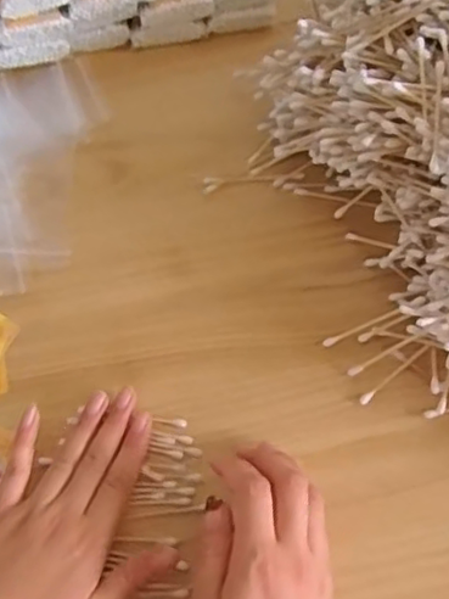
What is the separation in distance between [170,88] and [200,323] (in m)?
0.190

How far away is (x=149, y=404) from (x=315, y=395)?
10.9cm

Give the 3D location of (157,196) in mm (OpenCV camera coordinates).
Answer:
(-49, -74, 549)

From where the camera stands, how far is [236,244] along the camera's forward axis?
21.01 inches

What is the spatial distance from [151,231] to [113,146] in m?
0.078

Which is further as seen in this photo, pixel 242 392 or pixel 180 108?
pixel 180 108

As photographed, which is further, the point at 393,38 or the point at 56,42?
the point at 56,42

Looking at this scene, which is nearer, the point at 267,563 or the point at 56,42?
the point at 267,563

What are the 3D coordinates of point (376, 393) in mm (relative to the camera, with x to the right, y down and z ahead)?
(97, 61, 477)

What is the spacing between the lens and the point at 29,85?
0.586 m

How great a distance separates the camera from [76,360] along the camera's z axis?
0.508 metres

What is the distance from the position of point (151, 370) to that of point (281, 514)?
145 mm

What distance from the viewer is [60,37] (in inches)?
22.30

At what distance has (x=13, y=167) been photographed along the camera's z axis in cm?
55.2

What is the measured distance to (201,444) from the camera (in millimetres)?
475

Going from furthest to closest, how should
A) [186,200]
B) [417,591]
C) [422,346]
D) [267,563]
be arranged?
[186,200] > [422,346] > [417,591] > [267,563]

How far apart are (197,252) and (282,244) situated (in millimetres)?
61

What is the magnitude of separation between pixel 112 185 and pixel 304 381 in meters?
0.202

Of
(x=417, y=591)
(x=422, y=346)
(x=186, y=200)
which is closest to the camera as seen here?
(x=417, y=591)

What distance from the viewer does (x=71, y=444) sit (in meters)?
0.463

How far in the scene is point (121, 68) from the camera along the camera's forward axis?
0.592 metres

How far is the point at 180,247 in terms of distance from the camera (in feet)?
1.756

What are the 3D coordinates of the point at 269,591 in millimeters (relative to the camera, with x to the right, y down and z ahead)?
(23, 152, 383)
